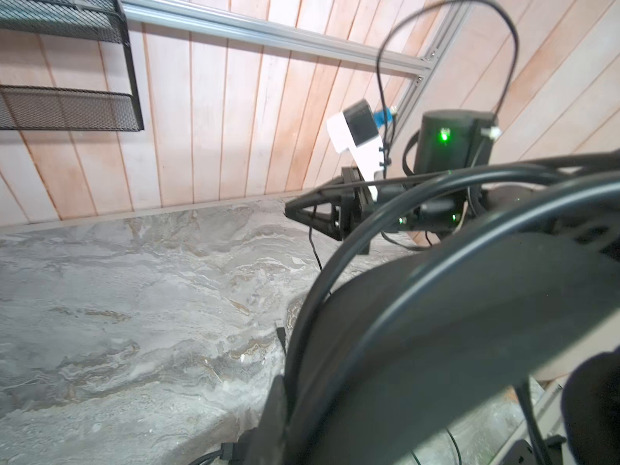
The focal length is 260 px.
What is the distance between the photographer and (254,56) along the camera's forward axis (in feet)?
1.770

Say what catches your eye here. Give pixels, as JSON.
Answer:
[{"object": "thin black cable", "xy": [311, 241]}]

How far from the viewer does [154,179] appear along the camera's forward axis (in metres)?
0.590

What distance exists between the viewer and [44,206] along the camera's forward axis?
19.67 inches

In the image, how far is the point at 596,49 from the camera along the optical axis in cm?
55.2

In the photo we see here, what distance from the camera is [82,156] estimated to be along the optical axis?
1.586 ft

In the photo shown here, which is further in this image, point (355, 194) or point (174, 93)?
point (174, 93)

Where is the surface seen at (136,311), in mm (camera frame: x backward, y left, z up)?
(-448, 313, -133)

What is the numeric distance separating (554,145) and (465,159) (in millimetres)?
521

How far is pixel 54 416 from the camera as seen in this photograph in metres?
0.328

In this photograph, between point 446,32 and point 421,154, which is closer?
point 421,154

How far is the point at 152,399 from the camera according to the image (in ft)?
1.235

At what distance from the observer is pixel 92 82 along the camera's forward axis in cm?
42.7

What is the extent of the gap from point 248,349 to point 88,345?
256 mm

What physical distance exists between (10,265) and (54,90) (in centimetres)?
30.0

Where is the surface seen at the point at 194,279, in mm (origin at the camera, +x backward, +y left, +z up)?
(-523, 241, -92)

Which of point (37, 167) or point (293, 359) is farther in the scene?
point (37, 167)

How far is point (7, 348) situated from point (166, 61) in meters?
0.502
